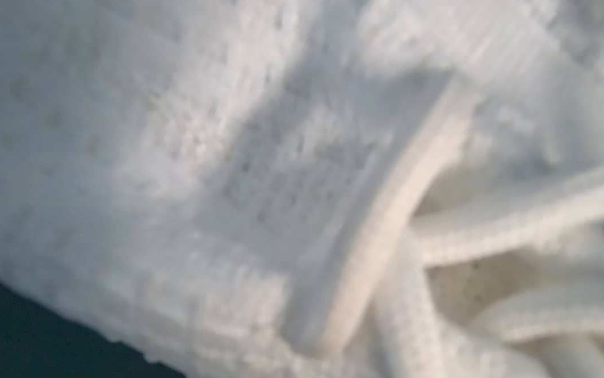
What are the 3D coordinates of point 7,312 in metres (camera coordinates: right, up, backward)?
(-0.065, -0.026, -0.085)

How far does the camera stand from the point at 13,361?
8.6 cm

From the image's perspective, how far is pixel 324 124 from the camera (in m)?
0.058

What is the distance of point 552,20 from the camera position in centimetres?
6.4

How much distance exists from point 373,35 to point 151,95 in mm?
33

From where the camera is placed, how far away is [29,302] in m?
0.085

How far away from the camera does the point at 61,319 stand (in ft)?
0.280

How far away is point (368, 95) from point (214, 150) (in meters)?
0.023

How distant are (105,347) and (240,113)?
65mm

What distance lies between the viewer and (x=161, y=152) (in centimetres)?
5.4

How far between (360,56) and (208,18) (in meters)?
0.022

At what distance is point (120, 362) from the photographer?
8.6 centimetres

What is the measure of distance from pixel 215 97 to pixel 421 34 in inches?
1.25

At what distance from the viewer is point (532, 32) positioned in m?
0.063

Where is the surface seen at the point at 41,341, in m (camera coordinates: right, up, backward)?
(-0.059, -0.033, -0.086)

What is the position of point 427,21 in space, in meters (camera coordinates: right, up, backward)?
(0.019, 0.023, -0.060)

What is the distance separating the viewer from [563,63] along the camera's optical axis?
0.063 metres

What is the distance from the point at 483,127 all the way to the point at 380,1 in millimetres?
23
